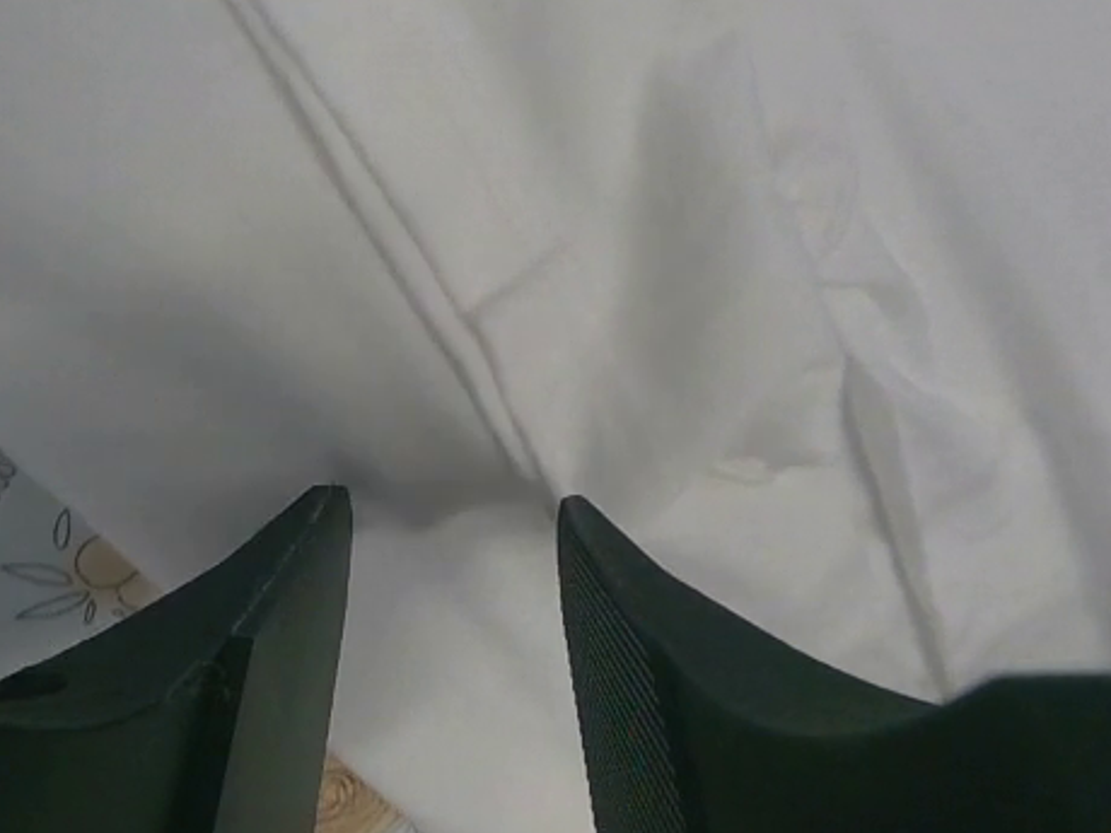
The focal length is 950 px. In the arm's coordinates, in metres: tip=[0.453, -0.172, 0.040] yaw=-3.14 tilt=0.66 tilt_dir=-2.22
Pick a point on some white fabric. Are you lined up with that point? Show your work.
White fabric: at (701, 170)
Spot straight below the gripper: (407, 472)
Offset right in the image ≈ 0.052 m
Offset up in the image ≈ 0.050 m
Image right, in the arm's axes = (cos(yaw), sin(yaw)) = (cos(-3.14), sin(-3.14)) = (-1.000, -0.002)
Image up, in the arm's axes = (-sin(yaw), cos(yaw)) = (0.002, -1.000)
Move = offset right * image right + offset up * image up = 0.052 * (-1.000, -0.002) + 0.050 * (0.002, -1.000) = (-0.052, -0.050) m
Target = tip + move = (0.453, -0.172) + (-0.052, -0.050) = (0.401, -0.222) m
Length of the move = sqrt((-0.052)^2 + (-0.050)^2) = 0.072 m
Lined up (within 0.02 m)? 0.072 >= 0.02, so no
